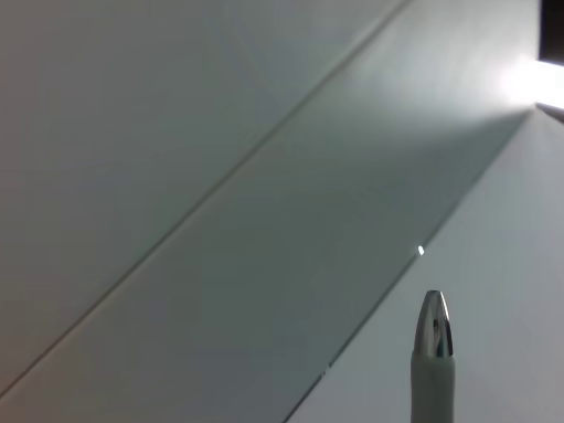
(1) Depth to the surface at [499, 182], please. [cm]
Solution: 108.9 cm
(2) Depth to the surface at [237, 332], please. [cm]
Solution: 71.2 cm
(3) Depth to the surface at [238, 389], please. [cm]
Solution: 75.6 cm
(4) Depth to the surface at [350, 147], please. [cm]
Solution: 75.0 cm
